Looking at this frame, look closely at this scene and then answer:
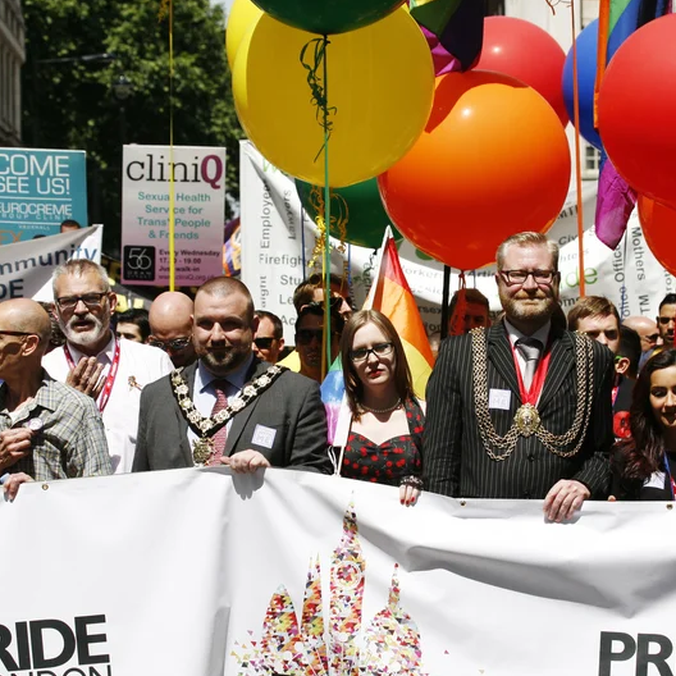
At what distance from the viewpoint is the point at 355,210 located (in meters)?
8.63

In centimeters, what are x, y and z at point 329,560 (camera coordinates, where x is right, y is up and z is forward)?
(-3, -73, 491)

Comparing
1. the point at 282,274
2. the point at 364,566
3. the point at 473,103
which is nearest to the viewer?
the point at 364,566

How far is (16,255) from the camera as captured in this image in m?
9.32

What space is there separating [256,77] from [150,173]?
15.9ft

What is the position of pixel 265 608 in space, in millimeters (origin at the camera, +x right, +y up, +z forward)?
(-237, -889, 4900)

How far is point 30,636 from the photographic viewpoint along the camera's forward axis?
4.90m

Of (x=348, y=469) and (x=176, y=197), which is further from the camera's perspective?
(x=176, y=197)

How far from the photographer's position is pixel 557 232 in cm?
1100

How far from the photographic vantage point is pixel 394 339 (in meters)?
5.43

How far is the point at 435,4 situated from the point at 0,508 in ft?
12.6

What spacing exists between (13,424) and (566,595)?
1929 mm

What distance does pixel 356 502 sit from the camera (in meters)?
4.90

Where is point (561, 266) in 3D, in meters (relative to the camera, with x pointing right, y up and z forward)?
(1.61, 0.51, 10.74)

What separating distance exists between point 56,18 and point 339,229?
34168 mm

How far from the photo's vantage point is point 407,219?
767 centimetres

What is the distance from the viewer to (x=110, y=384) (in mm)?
6012

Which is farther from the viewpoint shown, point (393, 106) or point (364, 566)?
point (393, 106)

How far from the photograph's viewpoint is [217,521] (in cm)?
495

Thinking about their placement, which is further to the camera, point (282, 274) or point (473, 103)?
point (282, 274)

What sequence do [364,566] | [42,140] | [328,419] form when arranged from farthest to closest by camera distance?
[42,140], [328,419], [364,566]

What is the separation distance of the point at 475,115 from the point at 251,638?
341cm

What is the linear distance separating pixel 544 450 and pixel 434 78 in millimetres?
3112
